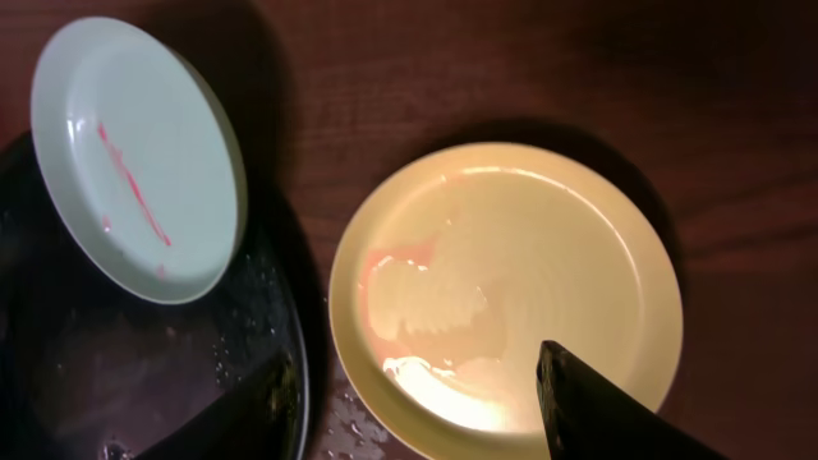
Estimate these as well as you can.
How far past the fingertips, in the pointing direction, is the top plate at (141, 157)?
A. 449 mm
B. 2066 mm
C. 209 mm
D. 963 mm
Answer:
C
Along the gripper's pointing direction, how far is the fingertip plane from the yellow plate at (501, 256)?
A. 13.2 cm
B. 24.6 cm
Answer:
A
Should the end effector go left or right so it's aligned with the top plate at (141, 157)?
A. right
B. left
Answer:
B
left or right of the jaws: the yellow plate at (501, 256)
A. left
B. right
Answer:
B
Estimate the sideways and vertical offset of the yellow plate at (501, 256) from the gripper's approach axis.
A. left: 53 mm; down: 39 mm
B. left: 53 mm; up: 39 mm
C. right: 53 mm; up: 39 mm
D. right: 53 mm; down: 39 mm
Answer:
D
